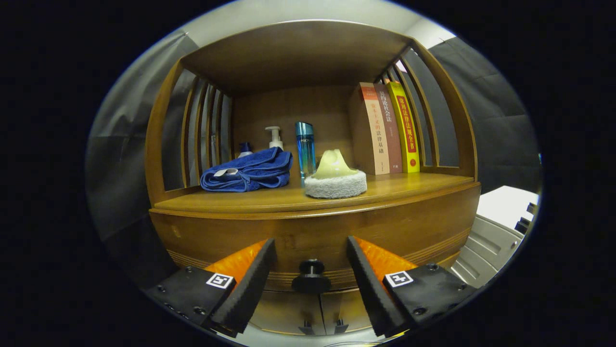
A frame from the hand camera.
Q1. Estimate, in the real 3D scene, the distance from pixel <371, 170> to pixel <230, 207>. Reply in plain English.
A1. The distance is about 34.1 centimetres.

Q2. What's the front-to-back distance from pixel <230, 207> to pixel <335, 91>, relative to the camera? Reply in plain English.
A2. It's 34.2 centimetres farther away.

Q3. how far away is pixel <302, 216> from the camera in this shot
Reply in plain English.
A3. It's 15.7 centimetres away.

Q4. is pixel <320, 186> behind pixel <371, 170> depth-wise
(Y/N)
A4. N

Q5. Please determine how far apart pixel <190, 257> and pixel <424, 142> are. Reply in plain English.
A5. It's about 56.4 centimetres.

Q6. What is the direct line distance between pixel <302, 216> and pixel <335, 91>? Reply in plain English.
A6. Best guess: 56.8 centimetres.

Q7. How far from the camera would you say pixel <424, 142> is? Reply in plain English.
A7. 32.1 centimetres or so.

Q8. Give me the depth of pixel <190, 257>. Reply in plain English.
A8. Maybe 16.0 centimetres.

